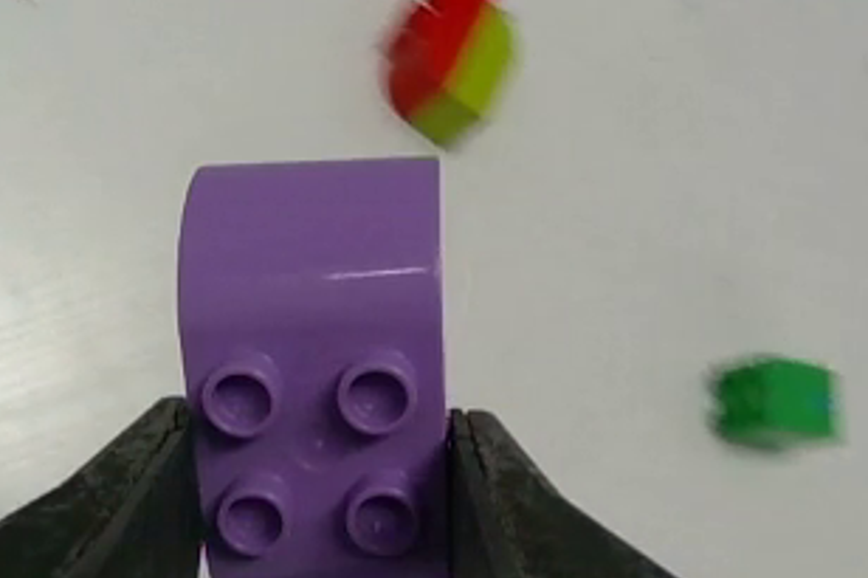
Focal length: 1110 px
**Question:** From the camera's angle, does the green cube at (773,401) head right if it's pushed away from the purple brick at (311,311)?
**Answer:** Yes.

**Question:** Is the green cube at (773,401) closer to the image's left edge than to its right edge?
**Answer:** No.

**Question:** Would an on-camera flash light the green cube at (773,401) more strongly than the purple brick at (311,311)?
**Answer:** No.

**Question:** Which has less clearance from the photo's top edge, the green cube at (773,401) or the purple brick at (311,311)?
**Answer:** The purple brick.

